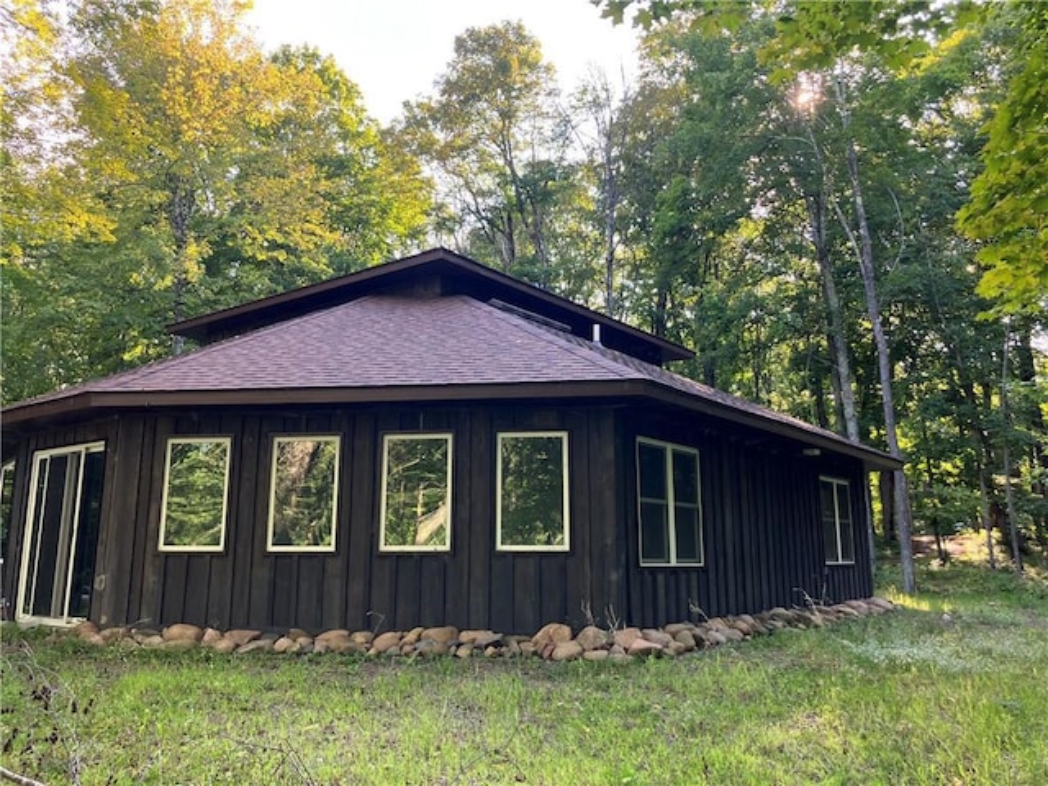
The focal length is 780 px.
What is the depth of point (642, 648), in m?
6.426
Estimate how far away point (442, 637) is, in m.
6.887
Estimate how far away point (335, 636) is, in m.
7.035
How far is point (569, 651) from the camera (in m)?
6.445
